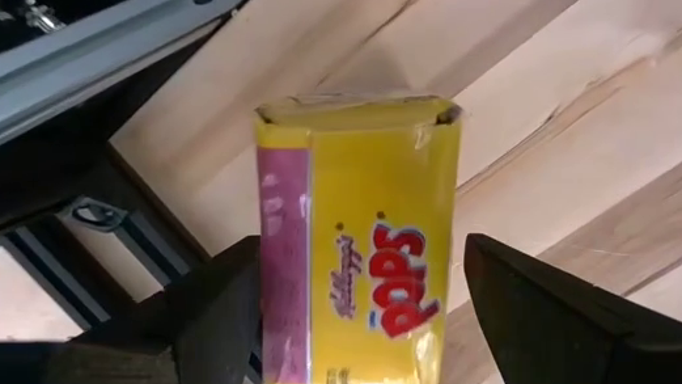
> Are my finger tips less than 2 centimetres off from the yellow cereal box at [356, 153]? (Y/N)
N.
